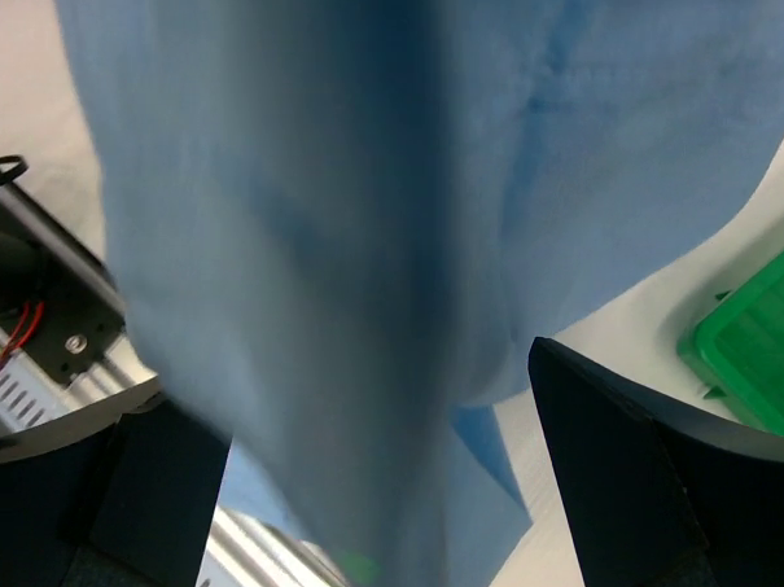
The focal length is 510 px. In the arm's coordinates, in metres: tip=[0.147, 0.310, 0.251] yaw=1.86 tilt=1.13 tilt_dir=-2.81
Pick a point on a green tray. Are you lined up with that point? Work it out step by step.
Green tray: at (741, 350)
Spot straight below the gripper: (419, 392)
Gap right in the picture ≈ 0.235 m
Gap up in the picture ≈ 0.026 m
Picture right, in the arm's axes = (cos(yaw), sin(yaw)) = (cos(1.86), sin(1.86)) = (-0.285, 0.958)
Picture up, in the arm's axes = (-sin(yaw), cos(yaw)) = (-0.958, -0.285)
Move = gap right · picture right + gap up · picture up = 0.235 · (-0.285, 0.958) + 0.026 · (-0.958, -0.285) = (-0.092, 0.218) m
Goal = tip + move = (0.147, 0.310) + (-0.092, 0.218) = (0.055, 0.528) m
Distance to move = √((-0.092)² + 0.218²) = 0.237 m
Lined up (within 0.02 m)? 0.237 ≥ 0.02, so no
